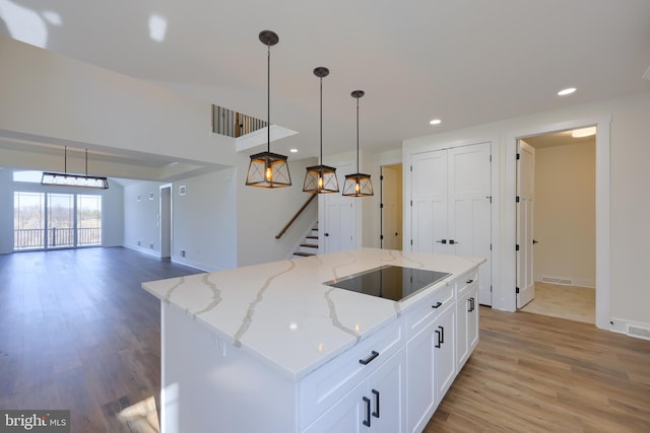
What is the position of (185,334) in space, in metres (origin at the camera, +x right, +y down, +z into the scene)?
(-0.72, 0.61, 1.41)

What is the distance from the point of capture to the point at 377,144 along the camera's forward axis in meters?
4.88

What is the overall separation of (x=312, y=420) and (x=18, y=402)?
2.42 metres

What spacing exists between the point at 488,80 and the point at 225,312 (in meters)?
2.99

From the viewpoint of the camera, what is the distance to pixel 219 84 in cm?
265

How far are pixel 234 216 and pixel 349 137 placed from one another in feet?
9.51

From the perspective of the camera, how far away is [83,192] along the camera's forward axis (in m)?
10.7

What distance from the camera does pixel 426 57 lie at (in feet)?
7.32

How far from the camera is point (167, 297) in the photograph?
1447 millimetres

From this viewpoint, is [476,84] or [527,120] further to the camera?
[527,120]

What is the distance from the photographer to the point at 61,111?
3.52 m

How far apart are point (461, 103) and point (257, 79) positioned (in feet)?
7.49

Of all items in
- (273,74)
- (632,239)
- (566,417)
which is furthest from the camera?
(632,239)

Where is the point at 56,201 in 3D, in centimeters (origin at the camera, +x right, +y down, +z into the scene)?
(-1002, -57, 1022)

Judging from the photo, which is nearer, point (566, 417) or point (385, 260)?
point (566, 417)

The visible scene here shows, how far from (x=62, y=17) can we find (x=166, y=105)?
9.70 feet

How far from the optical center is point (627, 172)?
9.72ft

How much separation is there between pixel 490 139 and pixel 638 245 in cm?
195

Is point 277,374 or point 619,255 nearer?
point 277,374

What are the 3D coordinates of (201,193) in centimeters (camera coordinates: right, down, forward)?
(-298, -56, 661)

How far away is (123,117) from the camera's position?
4.07 metres

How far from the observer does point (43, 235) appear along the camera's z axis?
995 cm

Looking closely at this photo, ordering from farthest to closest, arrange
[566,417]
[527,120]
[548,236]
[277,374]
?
[548,236]
[527,120]
[566,417]
[277,374]
